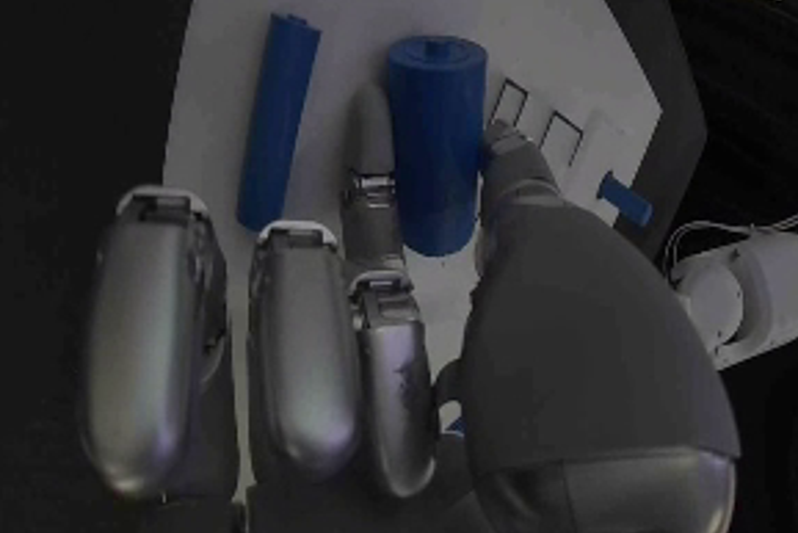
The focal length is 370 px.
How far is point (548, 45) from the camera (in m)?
0.180
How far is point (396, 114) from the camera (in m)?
0.119
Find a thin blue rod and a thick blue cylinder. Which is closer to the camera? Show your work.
Thin blue rod: pixel (274, 111), depth ≈ 9.3 cm
Thick blue cylinder: pixel (434, 139), depth ≈ 11.6 cm
Depths: 9.3 < 11.6
Answer: thin blue rod
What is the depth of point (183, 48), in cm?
8.3
